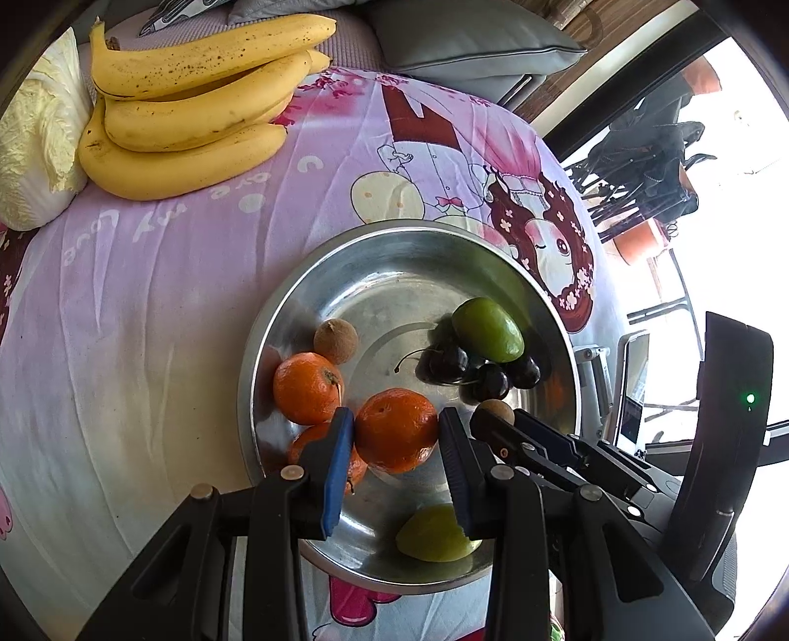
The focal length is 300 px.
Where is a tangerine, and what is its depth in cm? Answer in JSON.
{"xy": [395, 428], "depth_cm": 10.9}
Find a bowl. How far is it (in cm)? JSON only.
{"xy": [395, 276], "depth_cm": 19.6}
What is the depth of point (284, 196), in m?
0.180
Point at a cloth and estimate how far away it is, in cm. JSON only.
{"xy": [141, 370], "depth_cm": 12.8}
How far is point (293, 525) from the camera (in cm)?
6.1
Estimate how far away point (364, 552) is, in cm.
14.0
